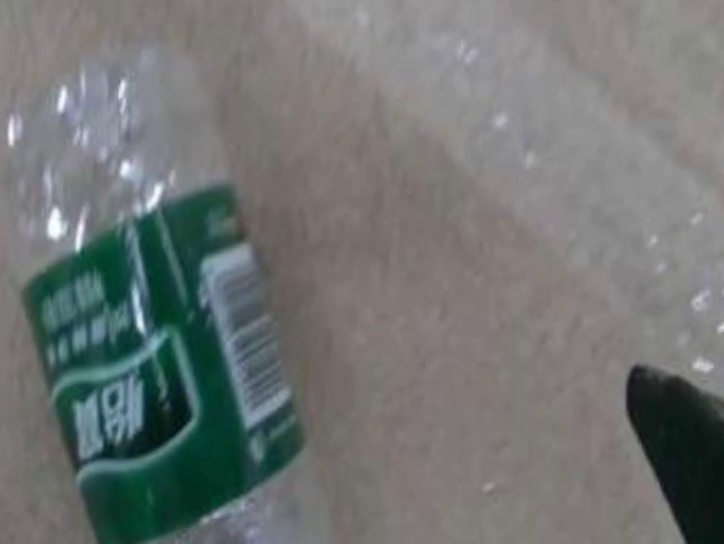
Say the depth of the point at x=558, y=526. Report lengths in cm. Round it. 23 cm
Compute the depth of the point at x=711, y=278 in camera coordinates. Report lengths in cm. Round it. 26 cm
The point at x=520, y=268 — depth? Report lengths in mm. 238 mm
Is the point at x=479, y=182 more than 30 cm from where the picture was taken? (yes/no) no
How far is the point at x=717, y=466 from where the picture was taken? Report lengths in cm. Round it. 11 cm
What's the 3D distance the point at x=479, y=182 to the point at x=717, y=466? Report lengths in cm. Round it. 14 cm
